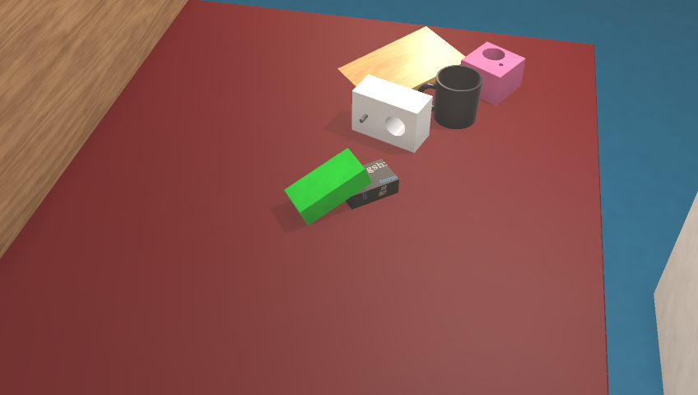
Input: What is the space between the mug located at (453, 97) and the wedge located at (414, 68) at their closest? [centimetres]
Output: 6 centimetres.
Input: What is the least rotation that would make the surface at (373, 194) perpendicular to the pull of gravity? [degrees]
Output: 90 deg.
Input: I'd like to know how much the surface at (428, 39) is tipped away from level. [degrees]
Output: 8 deg.
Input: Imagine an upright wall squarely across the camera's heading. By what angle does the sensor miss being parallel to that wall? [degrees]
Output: 43 deg.
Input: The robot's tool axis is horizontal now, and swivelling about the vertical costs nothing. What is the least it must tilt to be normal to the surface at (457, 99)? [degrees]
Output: 1 deg.
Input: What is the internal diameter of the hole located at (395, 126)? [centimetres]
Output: 4 centimetres.
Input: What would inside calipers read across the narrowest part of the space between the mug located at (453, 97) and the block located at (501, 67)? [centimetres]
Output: 4 centimetres.
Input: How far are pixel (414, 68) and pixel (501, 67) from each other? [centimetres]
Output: 17 centimetres.
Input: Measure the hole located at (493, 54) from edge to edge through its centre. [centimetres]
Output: 4 centimetres.
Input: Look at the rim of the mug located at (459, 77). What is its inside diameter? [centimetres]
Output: 7 centimetres.
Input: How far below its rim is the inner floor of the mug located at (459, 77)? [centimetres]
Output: 8 centimetres.
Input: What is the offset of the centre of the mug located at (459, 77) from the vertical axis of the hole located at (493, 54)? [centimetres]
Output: 13 centimetres.
